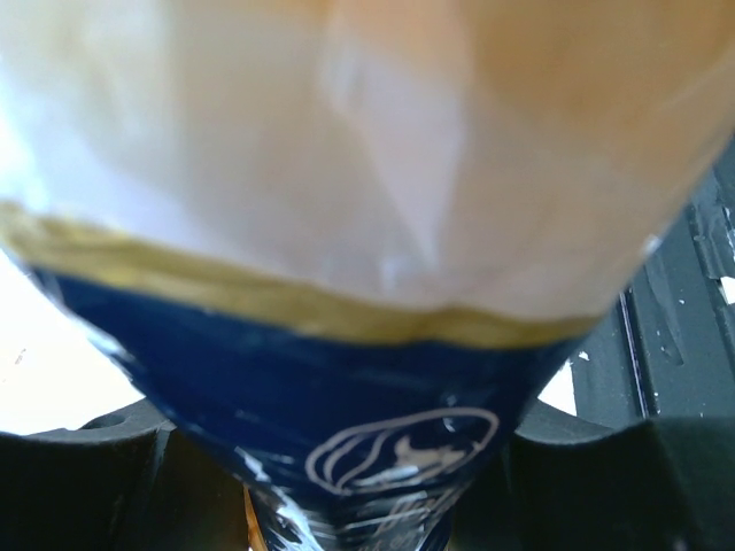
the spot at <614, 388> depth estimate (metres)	0.234
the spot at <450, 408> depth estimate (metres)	0.055
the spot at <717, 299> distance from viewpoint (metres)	0.244
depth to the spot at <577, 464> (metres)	0.046
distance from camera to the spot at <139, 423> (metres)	0.070
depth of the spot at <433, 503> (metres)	0.067
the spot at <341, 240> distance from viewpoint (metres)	0.046
